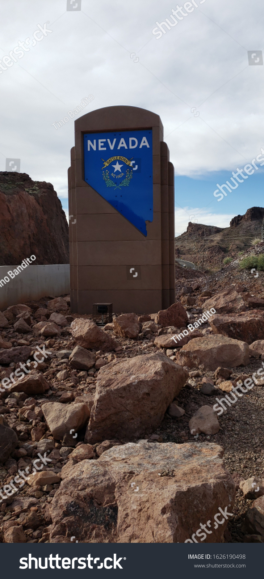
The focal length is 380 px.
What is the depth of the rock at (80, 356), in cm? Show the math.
Edge pixels: (68, 358), (95, 358)
Physical span ~ 33.0 cm
Span in the image = 95 - 68 = 27 px
Depth = focal length * physical span / span in the image = 380 * 33.0 / 27 = 464.4 cm
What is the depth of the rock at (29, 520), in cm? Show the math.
Edge pixels: (19, 520), (40, 520)
Physical span ~ 12.3 cm
Span in the image = 40 - 19 = 21 px
Depth = focal length * physical span / span in the image = 380 * 12.3 / 21 = 222.6 cm
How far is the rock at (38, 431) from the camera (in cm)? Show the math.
Edge pixels: (40, 422), (34, 441)
Physical span ~ 16.5 cm
Span in the image = sqrt((40 - 34)**2 + (441 - 422)**2) = 20 px
Depth = focal length * physical span / span in the image = 380 * 16.5 / 20 = 313.5 cm
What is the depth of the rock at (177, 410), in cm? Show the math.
Edge pixels: (170, 405), (183, 414)
Physical span ~ 14.5 cm
Span in the image = sqrt((183 - 170)**2 + (414 - 405)**2) = 16 px
Depth = focal length * physical span / span in the image = 380 * 14.5 / 16 = 344.4 cm
